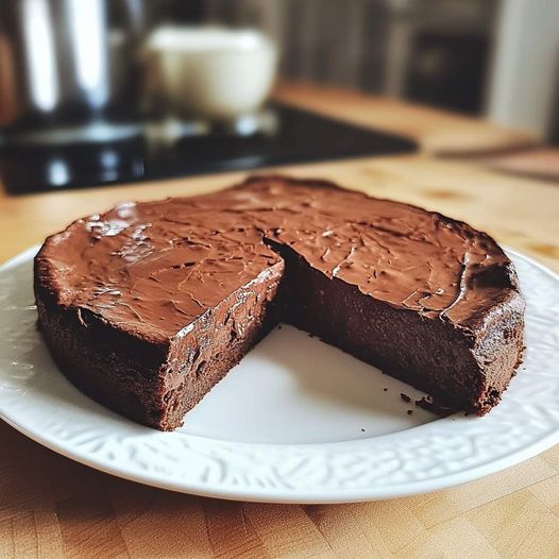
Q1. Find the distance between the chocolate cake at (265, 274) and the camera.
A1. 44.0 centimetres

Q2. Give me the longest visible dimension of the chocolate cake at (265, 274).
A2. 20.5 centimetres

